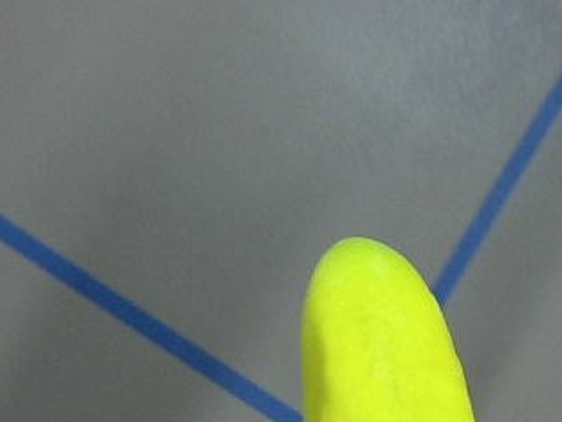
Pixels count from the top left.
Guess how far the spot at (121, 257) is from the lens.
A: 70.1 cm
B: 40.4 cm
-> B
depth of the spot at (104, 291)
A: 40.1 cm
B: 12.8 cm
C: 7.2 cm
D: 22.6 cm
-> A
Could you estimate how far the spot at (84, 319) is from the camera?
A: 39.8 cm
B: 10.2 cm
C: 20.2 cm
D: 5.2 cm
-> A
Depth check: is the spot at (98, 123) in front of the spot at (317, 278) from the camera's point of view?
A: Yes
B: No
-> B
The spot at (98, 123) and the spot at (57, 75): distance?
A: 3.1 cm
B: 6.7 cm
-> A
